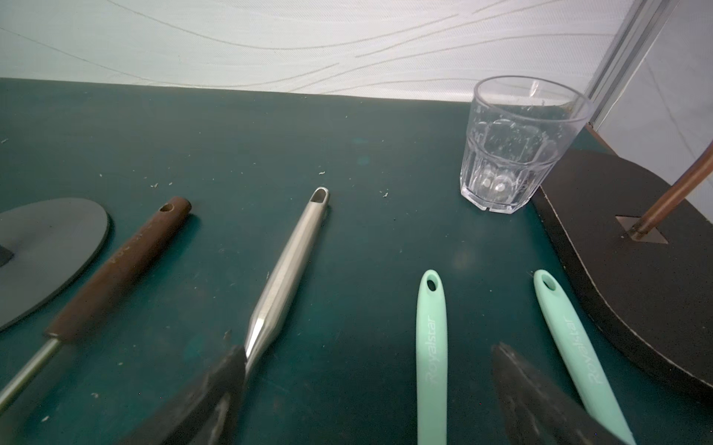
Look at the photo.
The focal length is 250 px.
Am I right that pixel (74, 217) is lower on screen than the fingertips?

No.

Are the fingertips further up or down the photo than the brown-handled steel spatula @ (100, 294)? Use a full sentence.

The fingertips are further down in the photo.

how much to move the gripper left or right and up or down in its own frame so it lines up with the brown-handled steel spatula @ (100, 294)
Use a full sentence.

Aligning the claw with the brown-handled steel spatula @ (100, 294) in gripper coordinates takes 18.2 cm left and 3.3 cm down.

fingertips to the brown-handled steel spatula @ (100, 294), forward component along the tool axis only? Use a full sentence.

Projected onto the approach axis, the distance from the fingertips to the brown-handled steel spatula @ (100, 294) comes to 6.7 cm.

